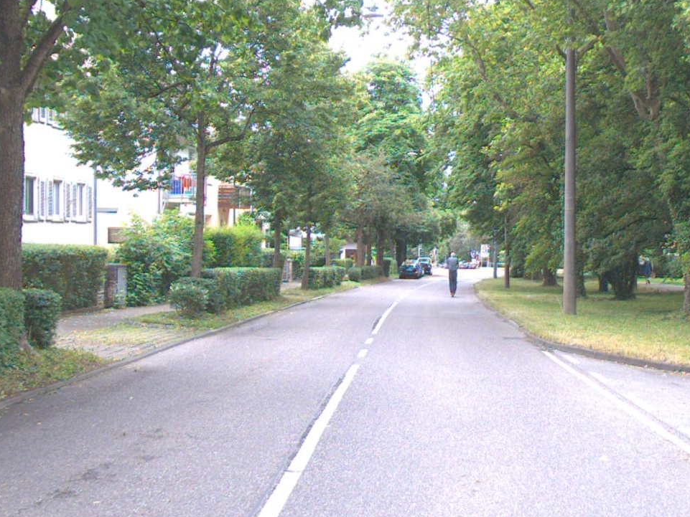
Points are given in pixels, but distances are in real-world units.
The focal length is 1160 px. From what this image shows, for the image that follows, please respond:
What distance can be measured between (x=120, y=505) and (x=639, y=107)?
81.2 ft

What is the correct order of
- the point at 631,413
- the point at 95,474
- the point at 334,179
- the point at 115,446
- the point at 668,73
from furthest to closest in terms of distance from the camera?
the point at 334,179, the point at 668,73, the point at 631,413, the point at 115,446, the point at 95,474

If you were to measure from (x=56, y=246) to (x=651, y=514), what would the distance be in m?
26.4

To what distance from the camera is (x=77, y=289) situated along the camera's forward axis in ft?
96.9

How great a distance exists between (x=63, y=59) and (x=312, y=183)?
22.7m

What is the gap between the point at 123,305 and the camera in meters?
33.5

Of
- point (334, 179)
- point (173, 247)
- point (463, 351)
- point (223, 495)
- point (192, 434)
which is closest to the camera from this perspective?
point (223, 495)

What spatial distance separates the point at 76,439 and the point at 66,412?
1.86 metres

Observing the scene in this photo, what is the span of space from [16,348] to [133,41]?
15.5 feet

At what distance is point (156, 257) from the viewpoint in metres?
36.5

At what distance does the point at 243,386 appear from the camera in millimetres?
14344

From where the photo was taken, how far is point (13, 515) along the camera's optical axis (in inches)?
283

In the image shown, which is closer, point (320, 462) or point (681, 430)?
point (320, 462)

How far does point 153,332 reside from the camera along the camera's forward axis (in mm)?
23928

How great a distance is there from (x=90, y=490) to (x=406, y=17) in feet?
125

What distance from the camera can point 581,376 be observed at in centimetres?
1592

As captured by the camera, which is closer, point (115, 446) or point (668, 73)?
point (115, 446)

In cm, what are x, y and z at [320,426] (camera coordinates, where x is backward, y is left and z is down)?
(-1078, 22, 148)

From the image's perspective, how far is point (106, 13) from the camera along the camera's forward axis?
54.1 ft

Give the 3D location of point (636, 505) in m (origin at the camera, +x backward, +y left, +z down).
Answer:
(-7.27, -1.86, 1.50)

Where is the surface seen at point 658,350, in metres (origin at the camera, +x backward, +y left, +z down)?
(-18.37, -5.05, 1.42)

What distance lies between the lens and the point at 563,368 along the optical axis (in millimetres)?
17222

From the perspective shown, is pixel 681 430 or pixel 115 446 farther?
pixel 681 430
